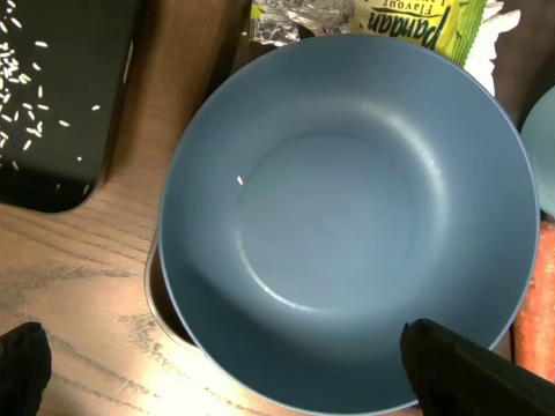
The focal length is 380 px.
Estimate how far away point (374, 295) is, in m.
0.244
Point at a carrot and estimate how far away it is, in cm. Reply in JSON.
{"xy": [540, 318], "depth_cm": 23.1}
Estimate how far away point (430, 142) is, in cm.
22.8
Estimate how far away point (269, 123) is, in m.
0.230
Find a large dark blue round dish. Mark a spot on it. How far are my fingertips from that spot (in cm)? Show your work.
Where the fingertips would meet: at (219, 341), depth ≈ 9.5 cm
Large dark blue round dish: at (350, 218), depth ≈ 24.2 cm
Forward = object depth - fingertip depth = 24.2 - 9.5 = 14.7 cm
Right of the fingertips ≈ 8.3 cm
Down from the fingertips ≈ -2.7 cm
Total distance = √(forward² + right² + down²) = √(14.7² + 8.3² + (-2.7)²) = 17.1 cm
